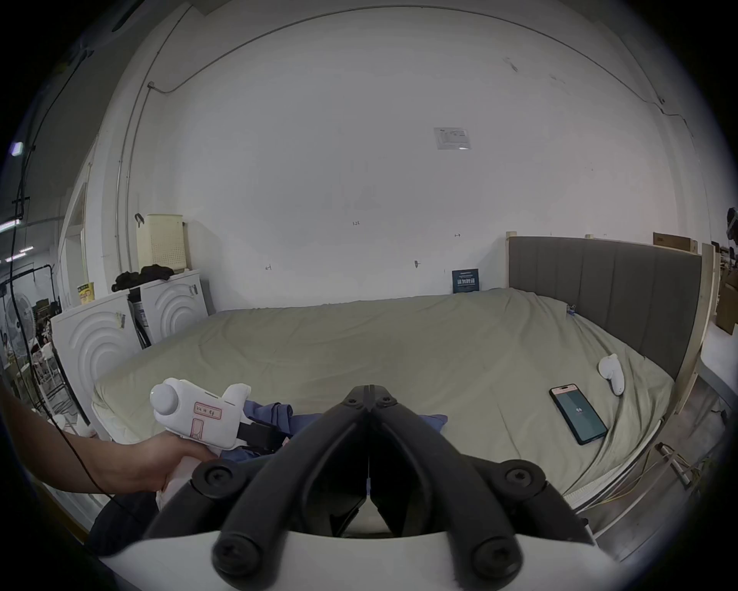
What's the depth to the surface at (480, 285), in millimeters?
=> 1294
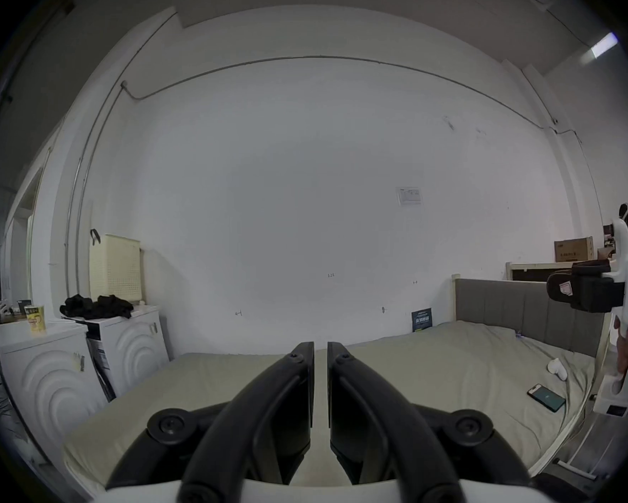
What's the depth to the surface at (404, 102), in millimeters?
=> 1501
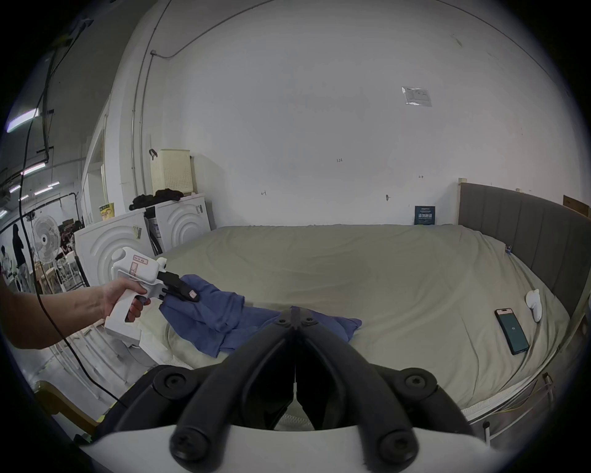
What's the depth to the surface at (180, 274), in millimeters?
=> 676
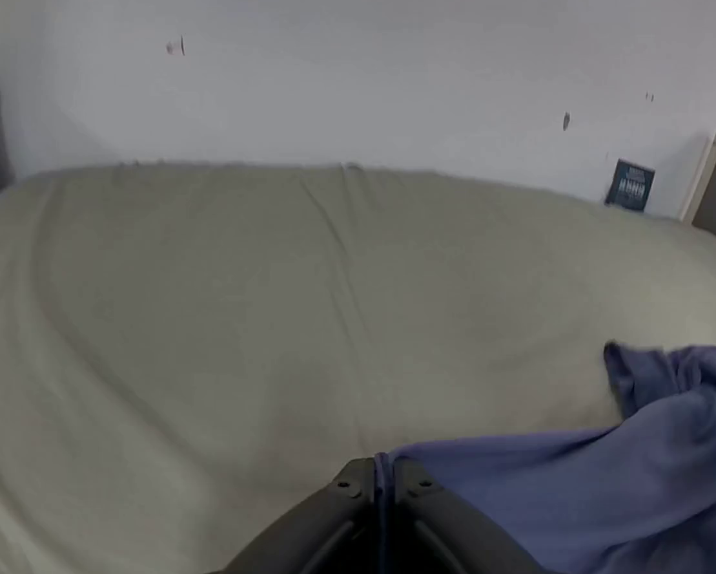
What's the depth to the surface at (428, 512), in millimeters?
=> 71
